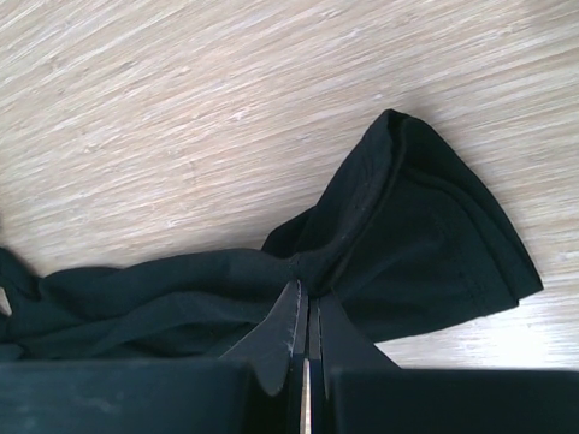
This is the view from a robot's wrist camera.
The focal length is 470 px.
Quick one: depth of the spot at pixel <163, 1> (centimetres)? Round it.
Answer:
36 centimetres
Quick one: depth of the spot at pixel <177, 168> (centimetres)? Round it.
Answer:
37 centimetres
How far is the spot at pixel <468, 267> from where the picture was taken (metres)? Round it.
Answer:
0.26 metres
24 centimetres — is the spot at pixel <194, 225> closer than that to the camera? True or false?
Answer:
false
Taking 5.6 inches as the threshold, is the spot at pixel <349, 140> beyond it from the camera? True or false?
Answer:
true
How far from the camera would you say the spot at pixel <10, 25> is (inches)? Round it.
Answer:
18 inches
